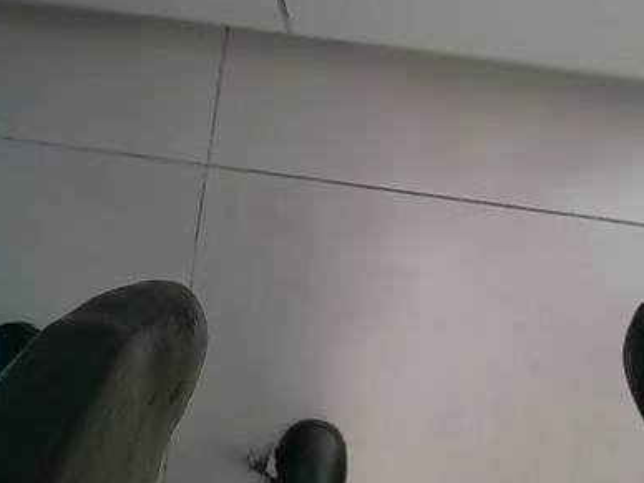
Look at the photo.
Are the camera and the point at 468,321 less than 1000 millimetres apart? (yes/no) yes
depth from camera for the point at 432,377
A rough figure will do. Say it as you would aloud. six hundred forty-five millimetres
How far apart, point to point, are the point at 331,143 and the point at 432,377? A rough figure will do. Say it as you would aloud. two hundred forty-seven millimetres
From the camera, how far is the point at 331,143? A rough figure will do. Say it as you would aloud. six hundred fifty-seven millimetres
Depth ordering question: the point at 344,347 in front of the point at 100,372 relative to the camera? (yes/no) no
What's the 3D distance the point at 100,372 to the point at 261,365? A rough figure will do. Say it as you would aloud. five hundred ninety-three millimetres
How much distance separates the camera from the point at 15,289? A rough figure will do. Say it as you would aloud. six hundred sixty-five millimetres
